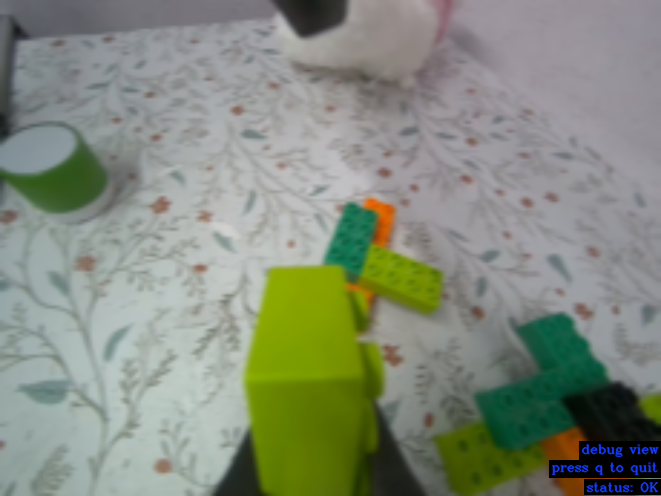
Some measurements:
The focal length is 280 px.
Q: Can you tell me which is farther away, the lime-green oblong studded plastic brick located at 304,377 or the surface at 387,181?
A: surface at 387,181
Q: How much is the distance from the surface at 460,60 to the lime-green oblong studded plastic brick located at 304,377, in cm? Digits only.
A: 62.7
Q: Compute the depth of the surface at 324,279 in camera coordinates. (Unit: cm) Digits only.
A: 8.1
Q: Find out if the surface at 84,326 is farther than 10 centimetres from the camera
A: Yes.
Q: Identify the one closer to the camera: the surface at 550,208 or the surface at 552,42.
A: surface at 550,208
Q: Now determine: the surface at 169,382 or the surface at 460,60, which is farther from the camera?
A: surface at 460,60
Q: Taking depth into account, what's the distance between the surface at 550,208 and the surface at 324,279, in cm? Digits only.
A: 38.5
